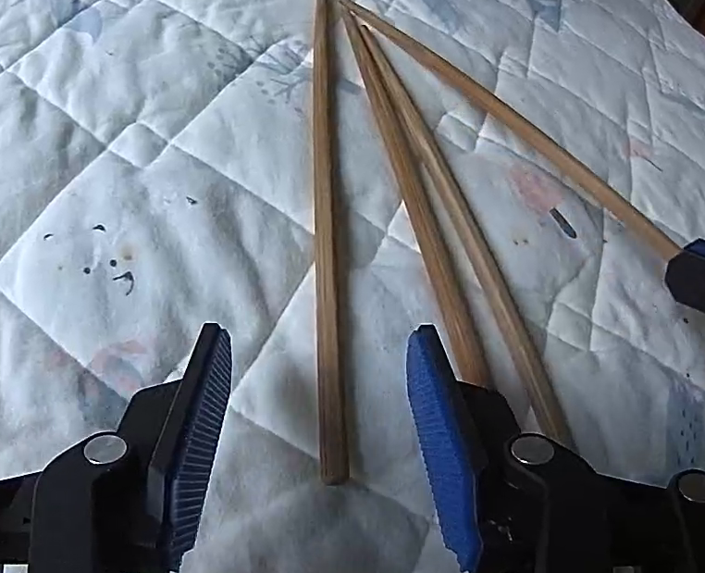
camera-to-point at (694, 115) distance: 306 mm
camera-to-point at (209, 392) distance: 102 mm
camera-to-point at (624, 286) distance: 203 mm
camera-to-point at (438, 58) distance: 243 mm
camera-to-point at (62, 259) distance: 146 mm
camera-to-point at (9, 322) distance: 133 mm
